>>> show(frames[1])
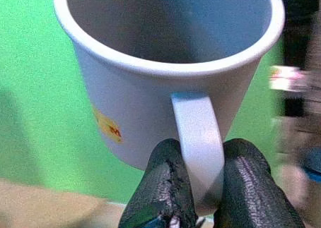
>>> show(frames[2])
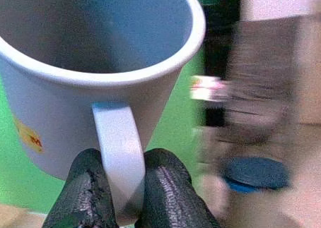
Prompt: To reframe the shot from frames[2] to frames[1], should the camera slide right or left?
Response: Left.

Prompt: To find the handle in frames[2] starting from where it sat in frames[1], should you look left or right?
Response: Left.

